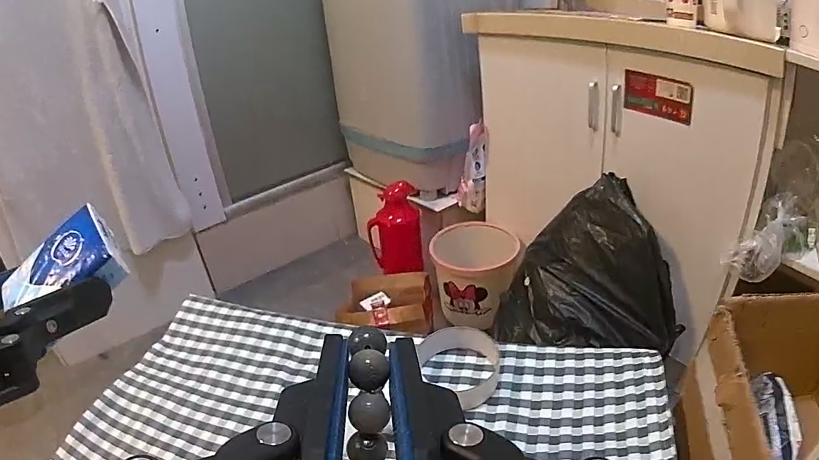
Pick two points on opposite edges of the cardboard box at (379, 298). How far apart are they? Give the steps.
Physical span ~ 18.2 cm
Endpoints: (351, 295), (432, 304)
Apparent span = sqrt((432 - 351)**2 + (304 - 295)**2) = 81 px
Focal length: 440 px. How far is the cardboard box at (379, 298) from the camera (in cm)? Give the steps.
Depth = focal length * physical span / apparent span = 440 * 18.2 / 81 = 98.9 cm
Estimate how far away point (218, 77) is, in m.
1.240
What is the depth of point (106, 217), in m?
1.117
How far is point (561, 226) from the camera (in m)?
0.861
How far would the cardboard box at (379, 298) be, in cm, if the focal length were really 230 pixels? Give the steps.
Depth = focal length * physical span / apparent span = 230 * 18.2 / 81 = 51.7 cm
